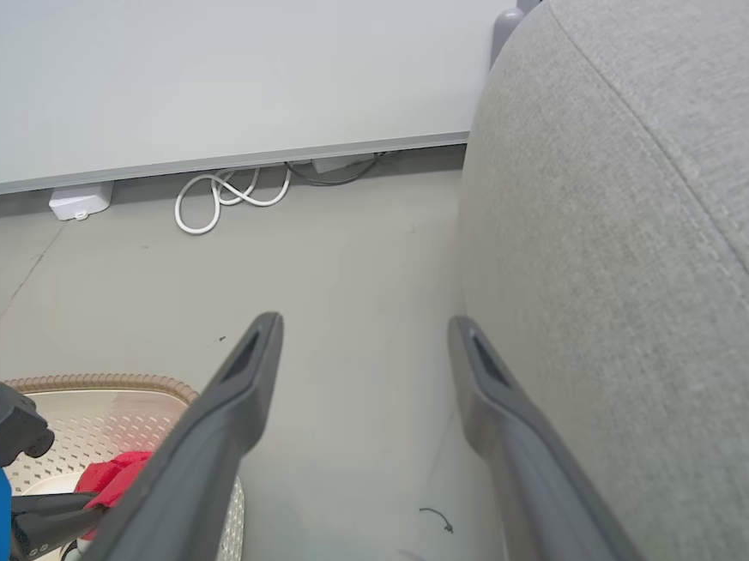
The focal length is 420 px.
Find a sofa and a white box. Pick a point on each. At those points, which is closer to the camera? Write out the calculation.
Sofa: at (679, 214), depth ≈ 13.4 cm
White box: at (81, 203), depth ≈ 71.1 cm
Compare the depths: 13.4 < 71.1
Closer: sofa
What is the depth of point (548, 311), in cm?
18.4
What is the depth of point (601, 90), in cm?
18.8
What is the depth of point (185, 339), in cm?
53.5
